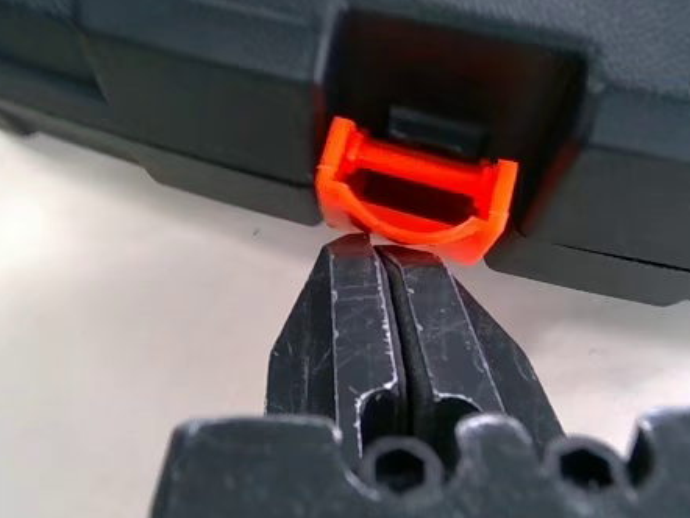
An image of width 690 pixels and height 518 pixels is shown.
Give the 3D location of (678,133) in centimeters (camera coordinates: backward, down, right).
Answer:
(-8.2, -1.7, 4.4)

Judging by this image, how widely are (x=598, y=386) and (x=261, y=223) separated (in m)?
0.081

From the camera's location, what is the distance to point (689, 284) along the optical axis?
0.112m

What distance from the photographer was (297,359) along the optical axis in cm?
6.9

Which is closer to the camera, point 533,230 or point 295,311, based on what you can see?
point 295,311

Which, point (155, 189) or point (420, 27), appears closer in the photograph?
point (420, 27)

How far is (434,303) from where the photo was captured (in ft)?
0.250

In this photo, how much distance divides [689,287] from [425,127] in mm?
58

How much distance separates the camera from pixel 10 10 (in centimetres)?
9.8

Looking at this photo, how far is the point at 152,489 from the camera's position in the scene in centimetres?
12.7

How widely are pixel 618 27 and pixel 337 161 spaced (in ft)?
0.140

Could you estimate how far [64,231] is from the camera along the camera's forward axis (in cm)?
14.8

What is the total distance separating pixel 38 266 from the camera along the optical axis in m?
0.145

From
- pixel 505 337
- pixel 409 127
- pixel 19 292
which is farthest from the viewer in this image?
pixel 19 292

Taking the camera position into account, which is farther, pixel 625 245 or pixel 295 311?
pixel 625 245

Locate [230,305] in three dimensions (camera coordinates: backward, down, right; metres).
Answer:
(-0.141, 0.010, -0.026)

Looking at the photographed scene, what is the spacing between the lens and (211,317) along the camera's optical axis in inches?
5.52

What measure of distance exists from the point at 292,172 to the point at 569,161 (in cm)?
4.6

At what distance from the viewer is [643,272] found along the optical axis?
0.111 m

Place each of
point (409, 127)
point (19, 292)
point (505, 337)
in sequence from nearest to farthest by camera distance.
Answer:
point (505, 337)
point (409, 127)
point (19, 292)

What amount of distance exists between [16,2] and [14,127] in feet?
0.184

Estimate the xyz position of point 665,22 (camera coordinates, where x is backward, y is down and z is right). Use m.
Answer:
(-0.083, -0.032, 0.043)
